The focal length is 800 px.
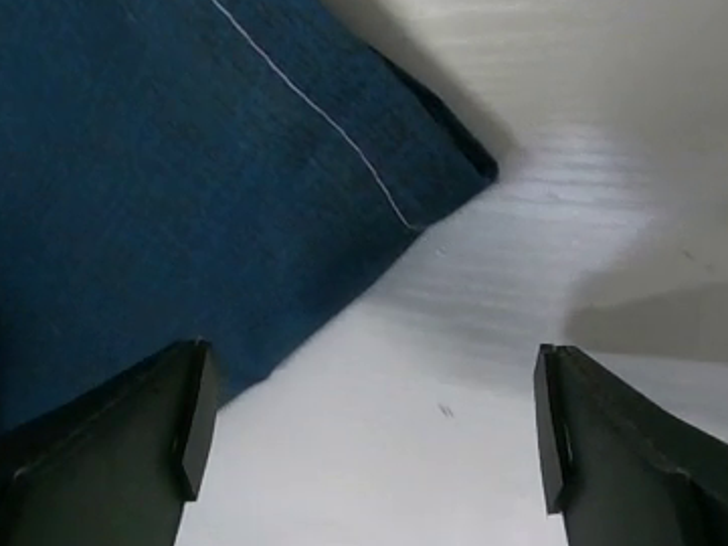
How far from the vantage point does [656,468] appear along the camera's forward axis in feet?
0.280

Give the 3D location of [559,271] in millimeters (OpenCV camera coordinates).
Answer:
(35, 0, 142)

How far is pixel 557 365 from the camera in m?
0.137

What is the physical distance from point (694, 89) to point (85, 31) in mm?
117

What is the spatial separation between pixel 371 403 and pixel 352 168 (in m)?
0.067

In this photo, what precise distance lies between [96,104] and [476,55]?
8.9 centimetres

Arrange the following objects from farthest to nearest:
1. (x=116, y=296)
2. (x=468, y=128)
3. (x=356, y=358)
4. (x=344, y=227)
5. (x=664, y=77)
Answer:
(x=116, y=296)
(x=356, y=358)
(x=344, y=227)
(x=468, y=128)
(x=664, y=77)

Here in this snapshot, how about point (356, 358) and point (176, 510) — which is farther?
point (356, 358)

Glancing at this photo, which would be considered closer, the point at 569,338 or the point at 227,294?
the point at 569,338

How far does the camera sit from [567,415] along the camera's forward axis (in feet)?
0.426

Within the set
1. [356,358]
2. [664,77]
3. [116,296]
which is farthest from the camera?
[116,296]

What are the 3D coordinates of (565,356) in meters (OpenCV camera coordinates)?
(0.035, 0.014, 0.136)

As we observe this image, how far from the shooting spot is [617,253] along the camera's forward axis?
0.133 m

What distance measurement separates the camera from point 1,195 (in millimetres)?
210

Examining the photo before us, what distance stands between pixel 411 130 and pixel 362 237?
28mm

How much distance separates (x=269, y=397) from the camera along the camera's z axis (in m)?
0.210

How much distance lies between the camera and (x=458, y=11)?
122 mm

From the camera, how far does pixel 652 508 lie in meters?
0.084

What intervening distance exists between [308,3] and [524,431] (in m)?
0.098

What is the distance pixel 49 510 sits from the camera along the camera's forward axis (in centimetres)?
8.9

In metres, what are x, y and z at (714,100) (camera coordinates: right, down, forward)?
(0.050, -0.025, 0.111)

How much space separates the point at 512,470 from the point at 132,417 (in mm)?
97

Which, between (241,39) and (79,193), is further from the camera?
(79,193)
